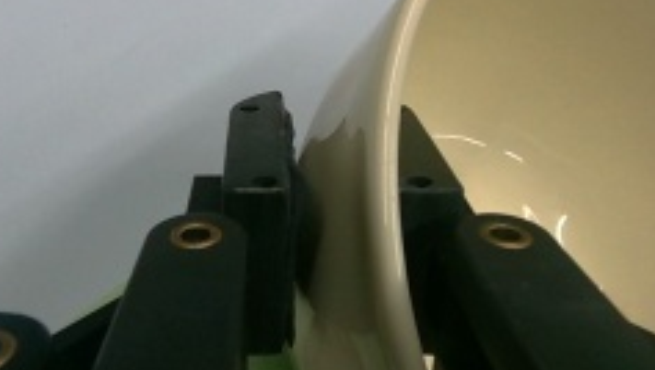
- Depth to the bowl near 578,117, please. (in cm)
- The camera is 18.0 cm from the bowl near 578,117.
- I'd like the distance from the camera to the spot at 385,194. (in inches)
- 3.1 in.
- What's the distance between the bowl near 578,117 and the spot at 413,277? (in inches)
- Estimated: 4.6 in.
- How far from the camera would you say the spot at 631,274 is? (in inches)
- About 7.1 in.
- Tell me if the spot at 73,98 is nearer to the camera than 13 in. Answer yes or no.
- yes
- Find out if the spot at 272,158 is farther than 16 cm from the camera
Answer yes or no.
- no
